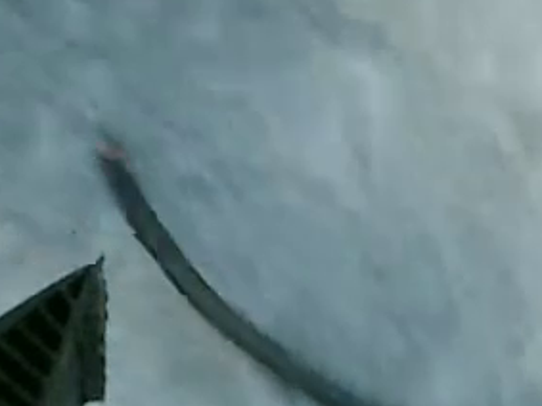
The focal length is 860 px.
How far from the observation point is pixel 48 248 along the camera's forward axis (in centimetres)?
18.8

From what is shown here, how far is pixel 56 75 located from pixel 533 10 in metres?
0.11

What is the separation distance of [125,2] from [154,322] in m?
0.07

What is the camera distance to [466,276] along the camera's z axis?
19.8 centimetres

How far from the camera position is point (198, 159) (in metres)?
0.20

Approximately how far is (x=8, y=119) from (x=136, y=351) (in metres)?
0.06

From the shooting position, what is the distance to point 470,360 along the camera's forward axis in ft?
0.64

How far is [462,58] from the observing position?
0.686ft

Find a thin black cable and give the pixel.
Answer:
(253, 336)

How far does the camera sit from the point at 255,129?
199 millimetres

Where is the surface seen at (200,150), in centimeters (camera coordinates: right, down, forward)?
(-1.6, -1.2, 19.7)

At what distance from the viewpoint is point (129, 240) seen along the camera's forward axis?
0.19 metres

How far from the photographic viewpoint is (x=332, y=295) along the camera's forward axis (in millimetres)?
193

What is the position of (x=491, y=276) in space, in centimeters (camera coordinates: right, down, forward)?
(4.8, 1.6, 19.9)

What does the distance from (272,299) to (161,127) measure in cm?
4.6
